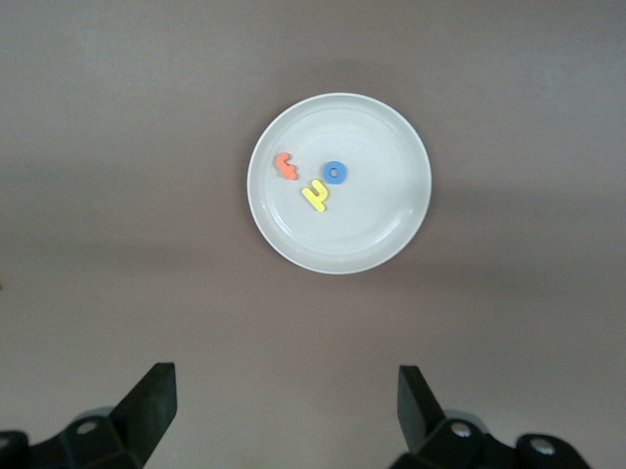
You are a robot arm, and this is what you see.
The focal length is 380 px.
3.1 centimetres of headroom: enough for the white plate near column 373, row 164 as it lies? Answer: yes
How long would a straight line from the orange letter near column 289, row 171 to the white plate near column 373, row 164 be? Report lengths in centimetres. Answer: 9.3 centimetres
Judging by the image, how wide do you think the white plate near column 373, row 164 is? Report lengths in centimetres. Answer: 19.7 centimetres
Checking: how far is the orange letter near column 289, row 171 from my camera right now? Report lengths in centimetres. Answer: 41.8 centimetres
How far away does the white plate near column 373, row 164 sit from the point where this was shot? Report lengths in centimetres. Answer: 42.0 centimetres
